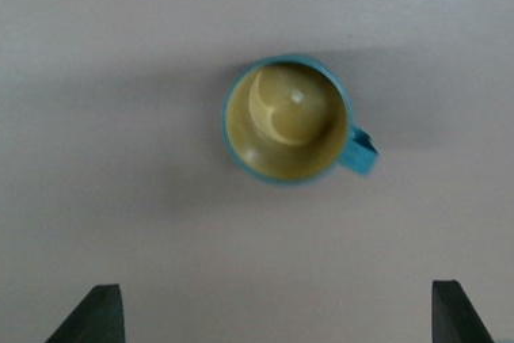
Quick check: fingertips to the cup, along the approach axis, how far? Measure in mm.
257 millimetres

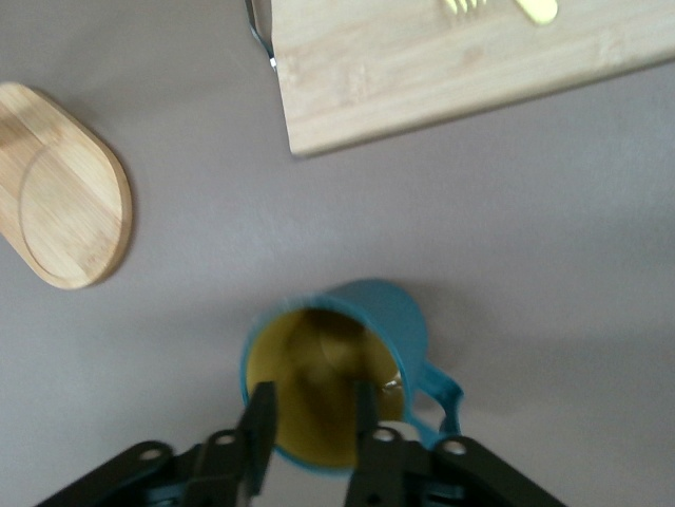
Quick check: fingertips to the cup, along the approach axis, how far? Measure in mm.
90 millimetres

